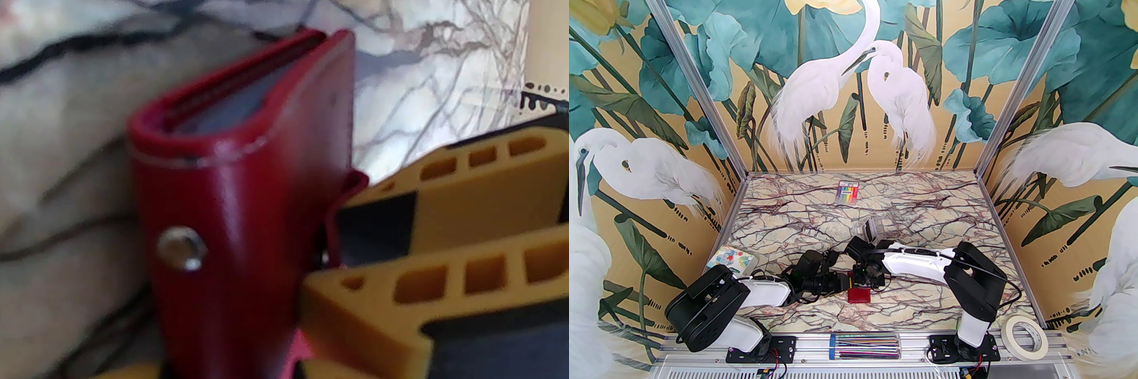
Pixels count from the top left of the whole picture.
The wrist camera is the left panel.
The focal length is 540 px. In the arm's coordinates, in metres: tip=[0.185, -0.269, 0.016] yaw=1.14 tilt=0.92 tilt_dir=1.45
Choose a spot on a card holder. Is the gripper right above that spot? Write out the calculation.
Card holder: pixel (241, 208)
Going straight down, the gripper lands at: (205, 362)
Gap right in the picture ≈ -0.007 m (as if seen from straight overhead; perspective puts the point's pixel right of the landing spot)
Gap up in the picture ≈ 0.037 m
Picture right, in the arm's axes = (cos(yaw), sin(yaw)) = (cos(1.14), sin(1.14)) = (0.418, 0.909)
Picture up, in the arm's axes = (-sin(yaw), cos(yaw)) = (-0.909, 0.418)
Move = gap right × picture right + gap up × picture up = -0.007 × (0.418, 0.909) + 0.037 × (-0.909, 0.418) = (-0.037, 0.009) m
Target = tip + move = (0.185, -0.269) + (-0.037, 0.009) = (0.148, -0.260) m
Distance to move = √((-0.037)² + 0.009²) = 0.038 m
Lined up (within 0.02 m)? 0.038 ≥ 0.02, so no
